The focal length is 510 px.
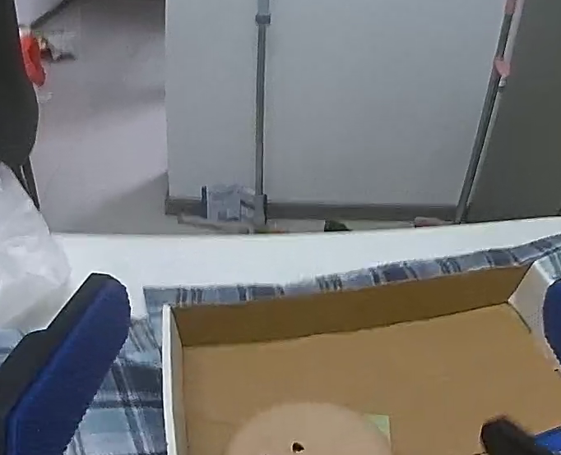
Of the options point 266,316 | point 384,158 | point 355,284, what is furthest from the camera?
point 384,158

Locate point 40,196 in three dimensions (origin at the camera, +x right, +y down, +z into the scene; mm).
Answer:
(-843, -76, 1637)

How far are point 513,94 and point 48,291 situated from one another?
4.317 feet

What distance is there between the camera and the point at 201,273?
14.37 inches

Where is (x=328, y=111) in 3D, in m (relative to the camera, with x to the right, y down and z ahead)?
(0.132, -0.320, 1.366)

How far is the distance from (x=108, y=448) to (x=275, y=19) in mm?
1162

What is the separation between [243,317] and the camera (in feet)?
0.951

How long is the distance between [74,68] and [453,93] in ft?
6.630

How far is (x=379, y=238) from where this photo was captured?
41.0 cm

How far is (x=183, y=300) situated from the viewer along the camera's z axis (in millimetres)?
331

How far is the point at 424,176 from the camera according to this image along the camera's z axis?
1508 millimetres

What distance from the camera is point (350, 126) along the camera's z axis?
54.98 inches

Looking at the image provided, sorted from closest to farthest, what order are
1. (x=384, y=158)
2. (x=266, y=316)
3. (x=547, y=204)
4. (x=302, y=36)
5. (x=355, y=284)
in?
(x=266, y=316), (x=355, y=284), (x=547, y=204), (x=302, y=36), (x=384, y=158)

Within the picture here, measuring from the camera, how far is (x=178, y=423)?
229 mm

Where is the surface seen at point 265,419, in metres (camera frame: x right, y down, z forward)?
(-0.009, 0.099, 0.246)

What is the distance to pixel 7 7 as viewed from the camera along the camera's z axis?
2.544 ft

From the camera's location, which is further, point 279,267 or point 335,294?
point 279,267

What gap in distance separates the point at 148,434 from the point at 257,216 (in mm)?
1278

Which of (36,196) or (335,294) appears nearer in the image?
(335,294)

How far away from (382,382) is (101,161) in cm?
174.2

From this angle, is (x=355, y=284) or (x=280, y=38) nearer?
(x=355, y=284)

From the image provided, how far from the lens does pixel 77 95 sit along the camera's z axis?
87.37 inches

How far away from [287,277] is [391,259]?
0.277ft
